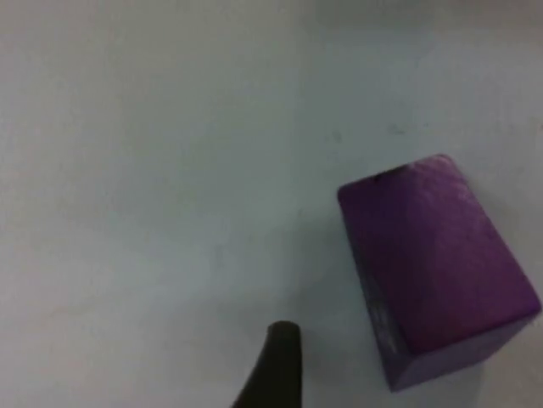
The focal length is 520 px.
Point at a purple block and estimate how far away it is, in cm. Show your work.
Position in the image: (437, 263)
Edges: (362, 291), (504, 243)
Apparent span = √((504 − 362)² + (291 − 243)²) = 150 px
Actual span ≈ 3.4 cm
Distance = focal length × actual span / apparent span = 520 × 3.4 / 150 = 11.8 cm
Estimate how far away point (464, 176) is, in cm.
13.1
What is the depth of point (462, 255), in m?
0.112
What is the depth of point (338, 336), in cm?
13.7
